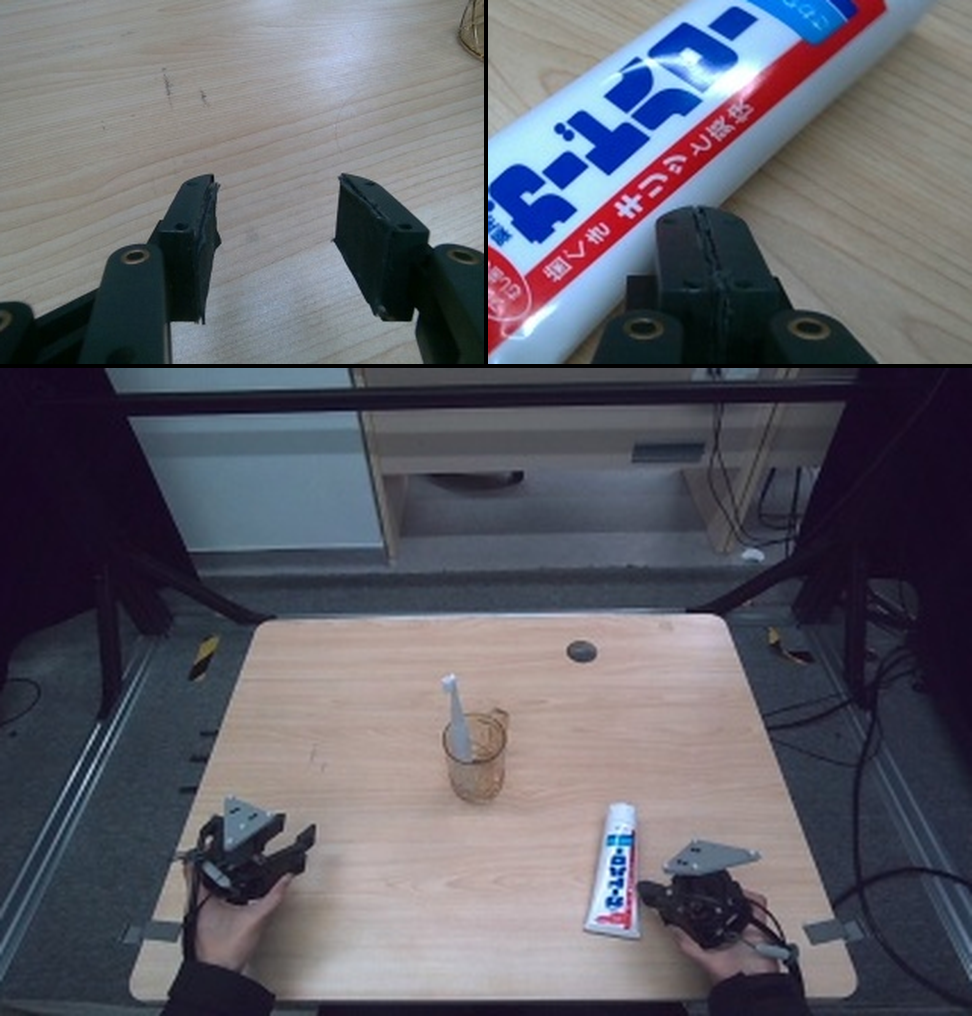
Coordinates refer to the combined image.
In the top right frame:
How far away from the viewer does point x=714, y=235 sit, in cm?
8.7 cm
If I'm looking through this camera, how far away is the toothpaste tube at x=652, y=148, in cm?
10.9 cm
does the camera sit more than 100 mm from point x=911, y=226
yes
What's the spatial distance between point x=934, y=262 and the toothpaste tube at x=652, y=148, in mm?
73 mm
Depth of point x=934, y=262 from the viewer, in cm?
12.5 cm
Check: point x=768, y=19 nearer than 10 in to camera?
yes
